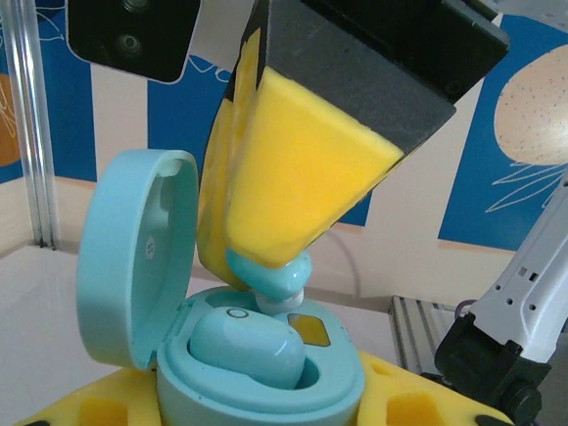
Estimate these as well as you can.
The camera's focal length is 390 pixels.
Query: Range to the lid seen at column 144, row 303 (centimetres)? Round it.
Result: I'd estimate 8 centimetres.
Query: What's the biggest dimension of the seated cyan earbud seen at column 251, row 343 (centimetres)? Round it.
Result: That's around 2 centimetres.
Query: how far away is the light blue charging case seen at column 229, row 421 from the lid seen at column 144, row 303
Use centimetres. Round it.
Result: Roughly 3 centimetres.
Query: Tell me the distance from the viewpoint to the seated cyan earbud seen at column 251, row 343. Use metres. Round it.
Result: Estimated at 0.07 metres.
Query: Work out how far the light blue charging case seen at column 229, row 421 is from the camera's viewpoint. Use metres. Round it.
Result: I'd estimate 0.06 metres.
